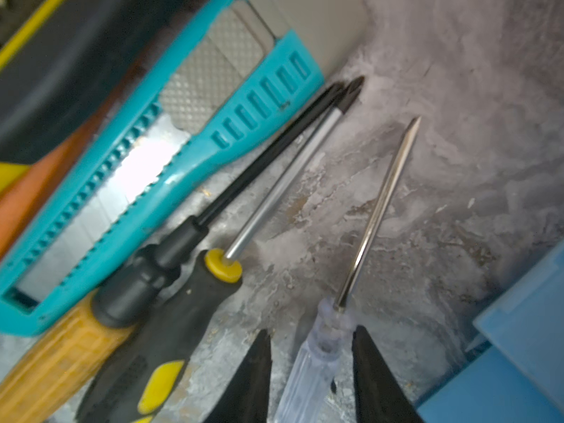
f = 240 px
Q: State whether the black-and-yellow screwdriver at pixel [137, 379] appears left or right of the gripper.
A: I'm going with left.
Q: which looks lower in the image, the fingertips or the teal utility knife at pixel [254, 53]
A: The fingertips are lower in the image.
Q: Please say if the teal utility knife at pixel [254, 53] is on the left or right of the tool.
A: Left, no doubt.
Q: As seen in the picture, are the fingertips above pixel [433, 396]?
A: Yes.
